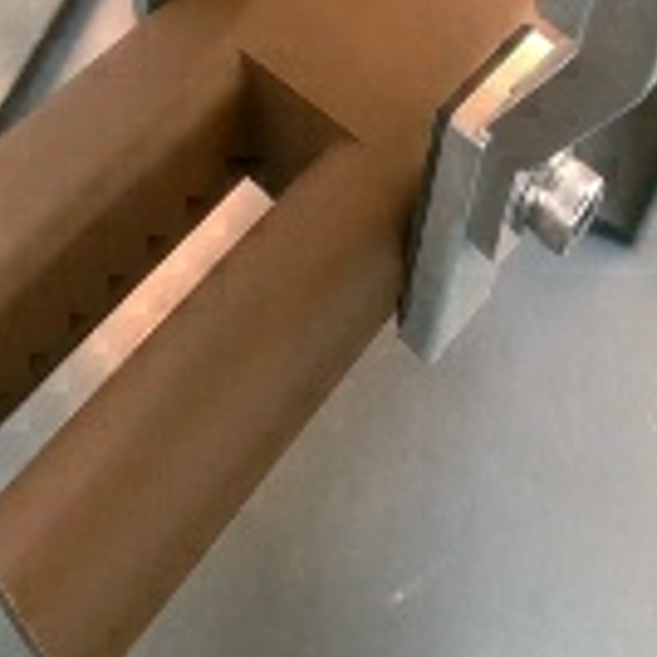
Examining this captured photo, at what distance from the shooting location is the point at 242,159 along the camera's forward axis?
0.530 ft

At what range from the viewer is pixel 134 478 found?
109 millimetres

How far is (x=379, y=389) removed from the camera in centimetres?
24.4

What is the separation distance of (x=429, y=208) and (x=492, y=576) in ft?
0.387

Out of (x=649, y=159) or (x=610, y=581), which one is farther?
(x=649, y=159)

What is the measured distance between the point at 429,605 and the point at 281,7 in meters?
0.127

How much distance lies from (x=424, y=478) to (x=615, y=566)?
5.6 centimetres

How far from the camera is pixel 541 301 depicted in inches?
10.33

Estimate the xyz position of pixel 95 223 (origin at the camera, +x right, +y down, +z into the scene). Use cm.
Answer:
(-4.2, -1.4, 13.5)

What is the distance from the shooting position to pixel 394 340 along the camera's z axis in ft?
0.824

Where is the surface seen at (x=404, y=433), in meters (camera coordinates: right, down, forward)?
(0.023, 0.024, 0.237)

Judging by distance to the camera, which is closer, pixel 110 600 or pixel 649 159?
pixel 110 600

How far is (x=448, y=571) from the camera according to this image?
0.722 ft

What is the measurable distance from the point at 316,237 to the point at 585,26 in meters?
0.049

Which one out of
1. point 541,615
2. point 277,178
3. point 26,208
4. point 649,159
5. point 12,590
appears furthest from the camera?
point 649,159

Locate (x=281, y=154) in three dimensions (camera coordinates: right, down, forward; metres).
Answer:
(-0.010, -0.027, 0.157)

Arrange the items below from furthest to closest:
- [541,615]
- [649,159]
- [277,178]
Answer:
[649,159], [541,615], [277,178]

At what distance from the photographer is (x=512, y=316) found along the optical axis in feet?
0.849

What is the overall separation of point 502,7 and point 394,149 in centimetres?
4.1

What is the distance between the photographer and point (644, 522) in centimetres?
23.2

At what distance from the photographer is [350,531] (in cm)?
22.2

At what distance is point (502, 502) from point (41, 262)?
15.0cm
